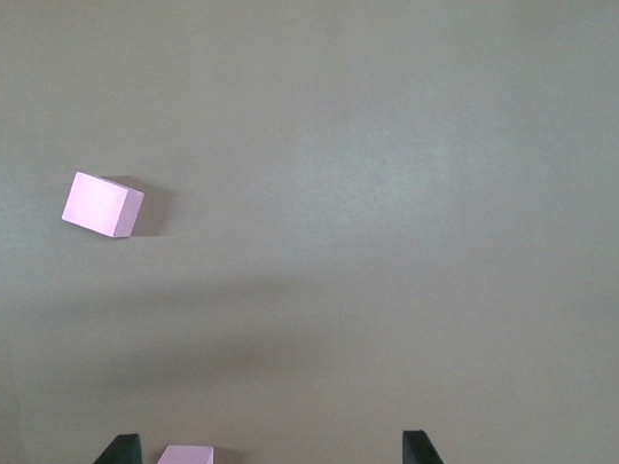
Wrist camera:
the purple block at (100, 205) side relative to gripper (left/right) = Left
the purple block at (100, 205) forward separation from the jaw tips along the gripper's pointing direction = 362 mm
Camera frame vertical offset sign from the tool axis for the purple block at (100, 205) = Up
